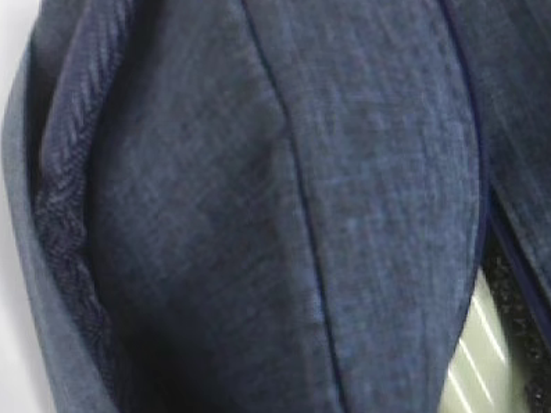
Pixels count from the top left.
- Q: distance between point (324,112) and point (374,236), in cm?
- 2.1 cm
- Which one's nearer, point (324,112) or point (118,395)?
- point (324,112)
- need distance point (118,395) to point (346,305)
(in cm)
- 8.7 cm
